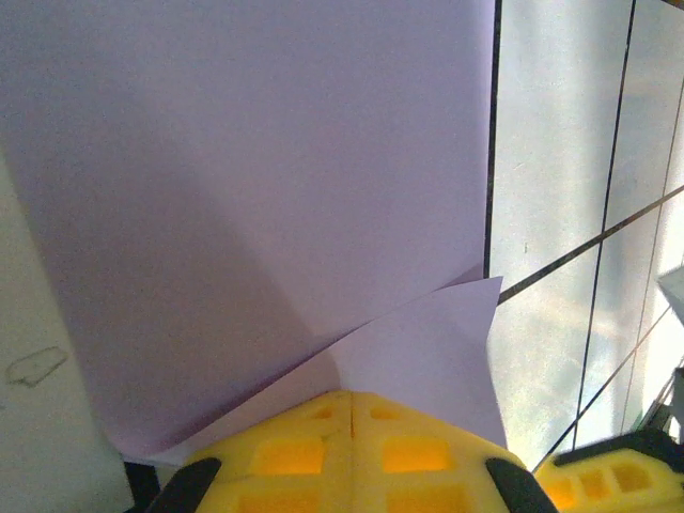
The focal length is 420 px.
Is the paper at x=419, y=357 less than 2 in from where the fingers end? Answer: Yep.
